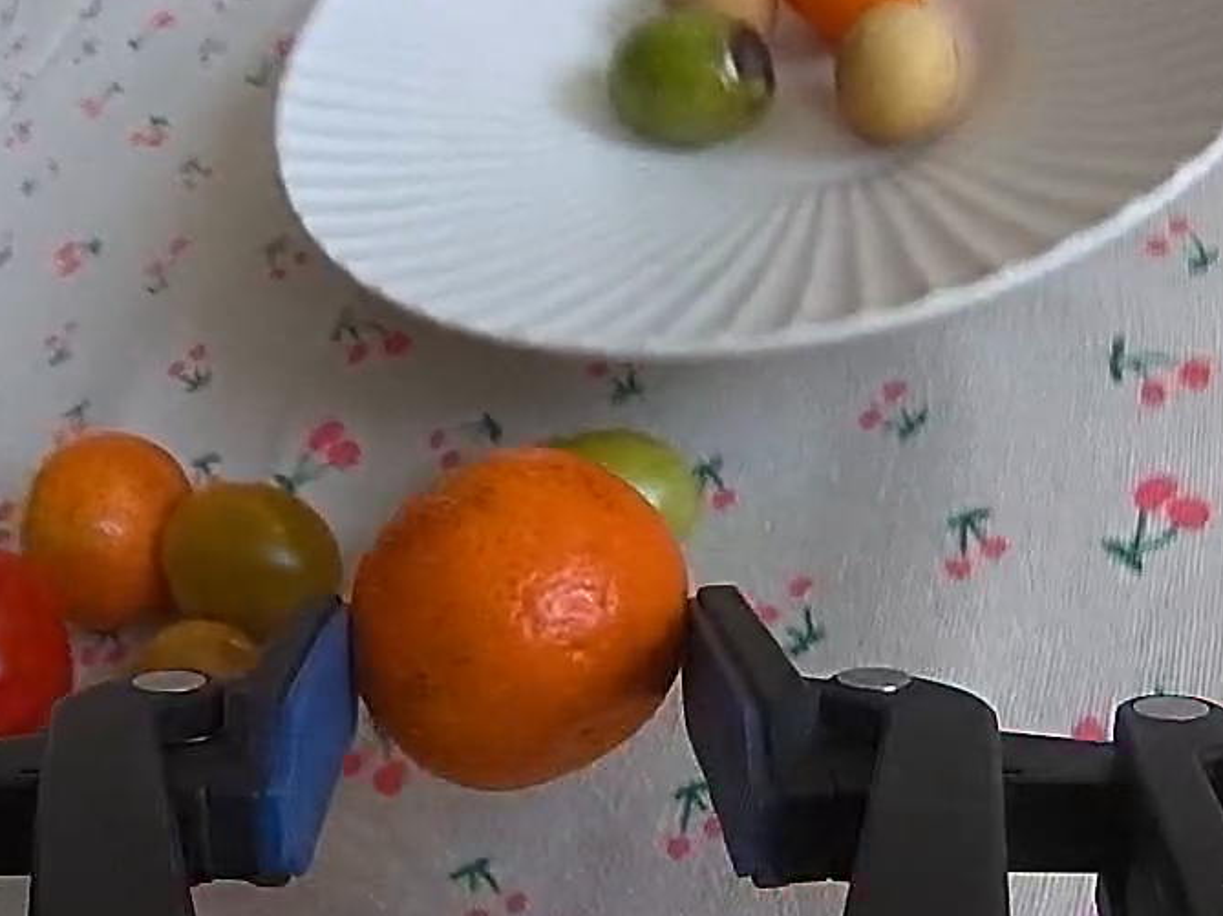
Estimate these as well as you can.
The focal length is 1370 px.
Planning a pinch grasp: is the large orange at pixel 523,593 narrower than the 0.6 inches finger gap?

no

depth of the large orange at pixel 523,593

Estimated at 5.0 inches.

